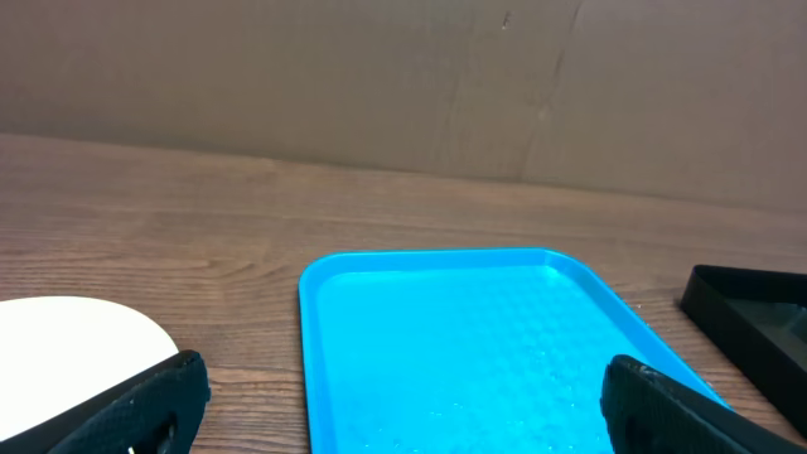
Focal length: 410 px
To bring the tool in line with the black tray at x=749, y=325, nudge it right.
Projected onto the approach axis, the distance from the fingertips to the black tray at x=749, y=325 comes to twenty-one centimetres.
